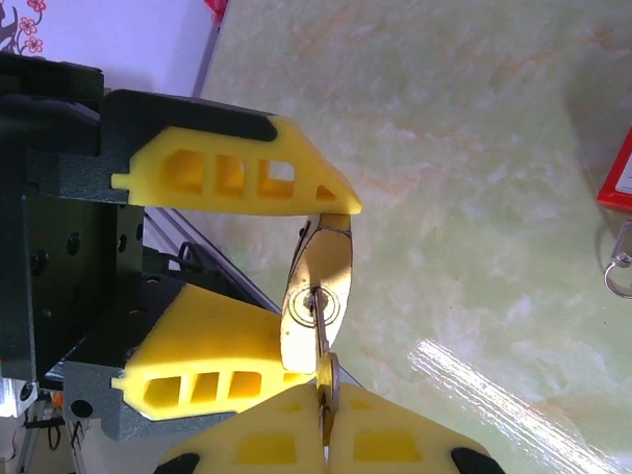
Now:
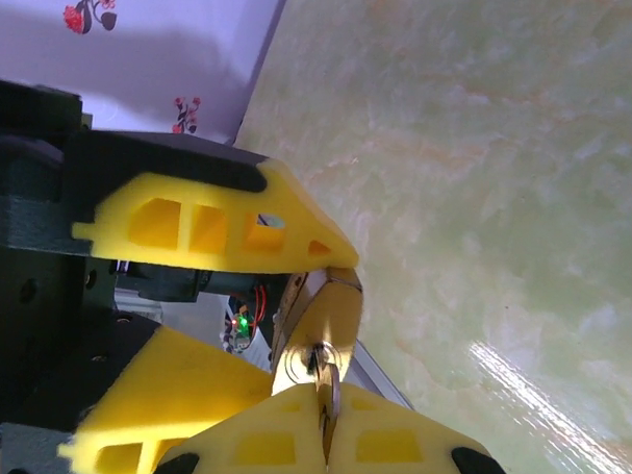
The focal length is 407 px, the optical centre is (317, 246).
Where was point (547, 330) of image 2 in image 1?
[484, 322]
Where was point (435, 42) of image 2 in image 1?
[365, 85]
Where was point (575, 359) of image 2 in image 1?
[507, 343]
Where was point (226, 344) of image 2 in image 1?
hidden
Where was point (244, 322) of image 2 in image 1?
hidden
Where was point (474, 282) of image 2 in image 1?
[421, 289]
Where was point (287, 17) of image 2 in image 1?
[221, 56]
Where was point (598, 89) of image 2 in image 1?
[498, 127]
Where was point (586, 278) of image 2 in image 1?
[508, 277]
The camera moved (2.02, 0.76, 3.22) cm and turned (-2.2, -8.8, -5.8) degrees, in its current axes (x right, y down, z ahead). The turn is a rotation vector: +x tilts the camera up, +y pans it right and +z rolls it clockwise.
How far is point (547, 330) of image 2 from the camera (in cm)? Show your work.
In image 1: (484, 322)
Lens distortion: small
With the camera's turn undone = (484, 322) rotated by (2.2, 8.8, 5.8) degrees = (552, 332)
Parallax in x = 552 − 547 = 5 px, too small to triangulate
Estimated depth ≈ 20.4 cm
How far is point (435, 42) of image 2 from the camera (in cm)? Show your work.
In image 1: (365, 85)
Lens distortion: small
With the camera's turn undone = (365, 85) rotated by (2.2, 8.8, 5.8) degrees = (449, 70)
Parallax in y = 70 − 42 = 28 px
Pixels from centre = 70 − 246 = -176 px
Depth = (focal length × move down − pixels from centre × move ahead) / parallax = (407 × 0.76 − (-176) × 3.22) / 28 = (309.32 − (-566.72)) / 28 = 876.04 / 28 = 31.3 cm
